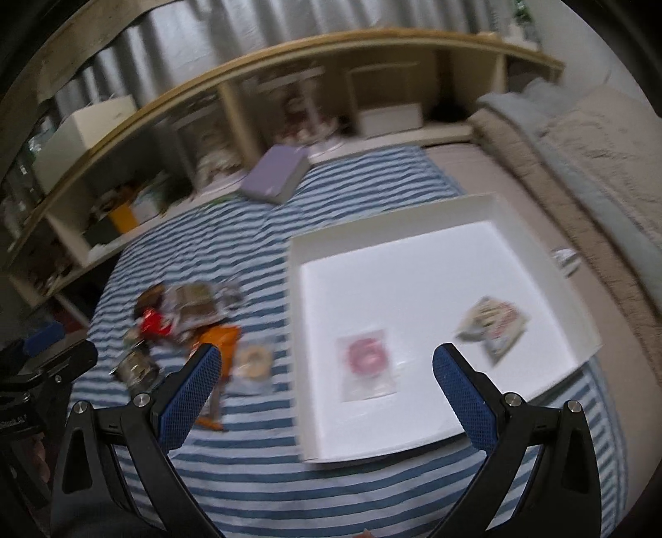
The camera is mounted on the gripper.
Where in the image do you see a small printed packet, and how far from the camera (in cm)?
(497, 325), 20.7 cm
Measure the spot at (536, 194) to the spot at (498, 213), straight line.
About 16.2 cm.
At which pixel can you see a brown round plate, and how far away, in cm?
No brown round plate visible.
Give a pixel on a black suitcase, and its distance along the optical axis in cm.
No black suitcase in view.
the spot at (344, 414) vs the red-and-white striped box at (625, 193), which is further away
No red-and-white striped box visible.
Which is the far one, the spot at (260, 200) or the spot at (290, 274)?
The spot at (260, 200).
